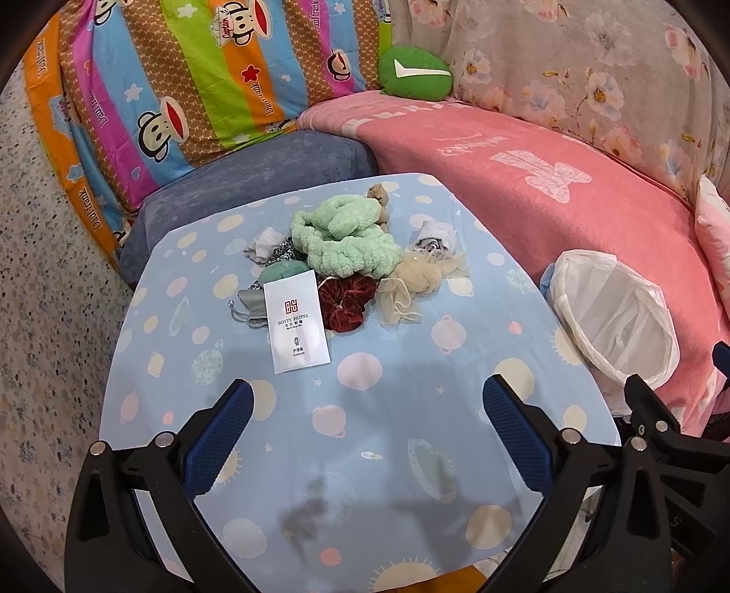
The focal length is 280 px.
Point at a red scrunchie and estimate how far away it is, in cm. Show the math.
Position in the image: (343, 297)
Edge pixels: (320, 308), (372, 298)
Span in pixels = √((372 - 320)² + (308 - 298)²) = 53 px
Physical span ≈ 6.1 cm
Depth = focal length × physical span / span in pixels = 280 × 6.1 / 53 = 32.2 cm
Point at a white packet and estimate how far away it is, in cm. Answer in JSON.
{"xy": [297, 336], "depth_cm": 30.9}
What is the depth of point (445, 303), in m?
0.345
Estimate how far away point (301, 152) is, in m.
0.791
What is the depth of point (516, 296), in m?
0.343
